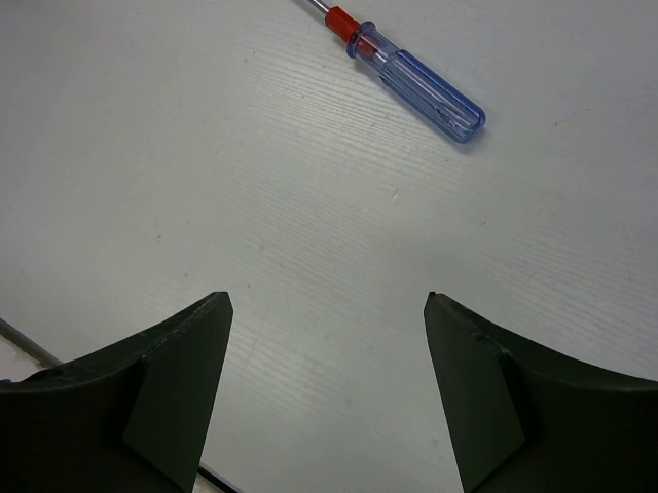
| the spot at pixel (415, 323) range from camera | 23.8 cm. |
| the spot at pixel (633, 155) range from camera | 21.5 cm. |
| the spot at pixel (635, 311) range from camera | 20.9 cm. |
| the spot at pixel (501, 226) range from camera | 23.0 cm. |
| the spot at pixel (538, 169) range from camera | 22.7 cm. |
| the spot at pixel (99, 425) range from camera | 6.6 cm. |
